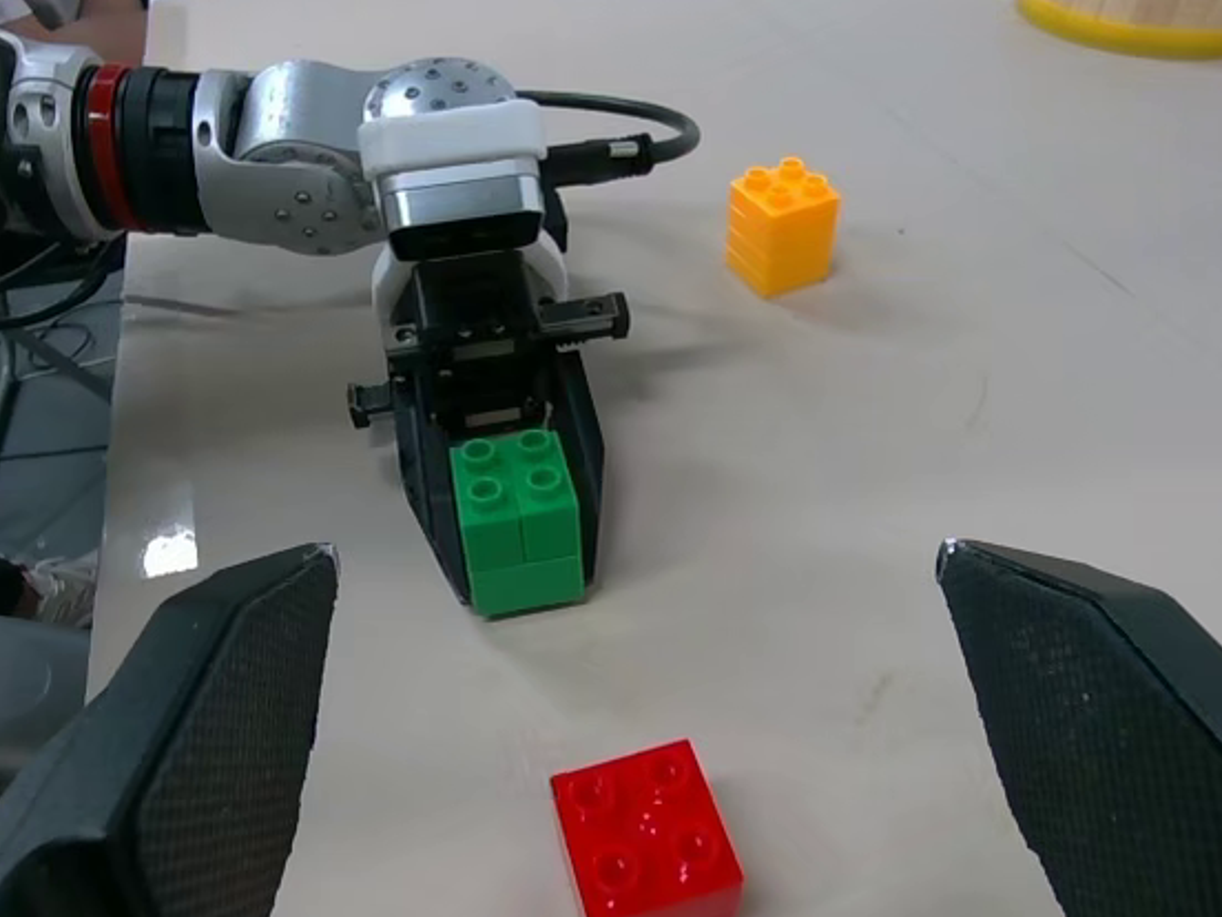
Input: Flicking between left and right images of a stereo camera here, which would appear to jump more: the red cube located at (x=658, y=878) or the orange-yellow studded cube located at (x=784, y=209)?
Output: The red cube.
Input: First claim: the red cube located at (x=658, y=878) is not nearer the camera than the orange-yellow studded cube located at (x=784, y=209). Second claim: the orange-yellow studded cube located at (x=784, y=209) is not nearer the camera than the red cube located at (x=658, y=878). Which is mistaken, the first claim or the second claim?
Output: The first claim.
